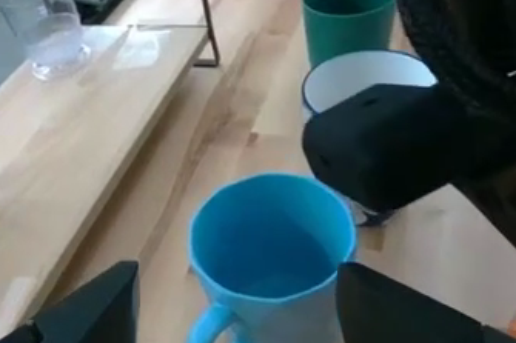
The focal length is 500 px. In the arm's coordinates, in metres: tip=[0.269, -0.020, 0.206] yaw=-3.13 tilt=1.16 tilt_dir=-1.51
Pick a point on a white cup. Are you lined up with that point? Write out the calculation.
White cup: pixel (351, 73)
Going straight down, the gripper lands: below the picture
Error right in the picture ≈ 0.087 m
Error up in the picture ≈ 0.241 m
Picture right, in the arm's axes = (cos(yaw), sin(yaw)) = (cos(-3.13), sin(-3.13)) = (-1.000, -0.012)
Picture up, in the arm's axes = (-sin(yaw), cos(yaw)) = (0.012, -1.000)
Move = error right × picture right + error up × picture up = 0.087 × (-1.000, -0.012) + 0.241 × (0.012, -1.000) = (-0.084, -0.242) m
New position = tip + move = (0.269, -0.020) + (-0.084, -0.242) = (0.185, -0.262) m
Length of the move = √((-0.084)² + (-0.242)²) = 0.256 m
Lined up (within 0.02 m)? 0.256 ≥ 0.02, so no
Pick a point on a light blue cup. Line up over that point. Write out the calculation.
Light blue cup: pixel (273, 234)
Going straight down, the gripper lands: below the picture
Error right in the picture ≈ 0.021 m
Error up in the picture ≈ 0.146 m
Picture right, in the arm's axes = (cos(yaw), sin(yaw)) = (cos(-3.13), sin(-3.13)) = (-1.000, -0.012)
Picture up, in the arm's axes = (-sin(yaw), cos(yaw)) = (0.012, -1.000)
Move = error right × picture right + error up × picture up = 0.021 × (-1.000, -0.012) + 0.146 × (0.012, -1.000) = (-0.019, -0.146) m
New position = tip + move = (0.269, -0.020) + (-0.019, -0.146) = (0.250, -0.166) m
Length of the move = √((-0.019)² + (-0.146)²) = 0.147 m
Lined up to begin with (within 0.02 m)? 0.147 ≥ 0.02, so no
